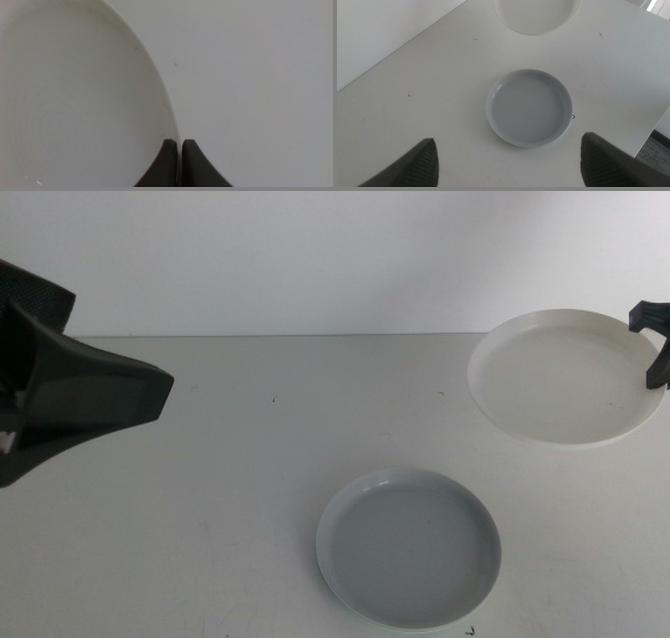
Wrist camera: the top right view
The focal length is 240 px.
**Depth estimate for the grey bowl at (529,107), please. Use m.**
0.523 m

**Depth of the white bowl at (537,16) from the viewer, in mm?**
525 mm

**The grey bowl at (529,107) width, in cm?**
18.0 cm

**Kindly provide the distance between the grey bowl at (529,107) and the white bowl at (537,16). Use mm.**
203 mm

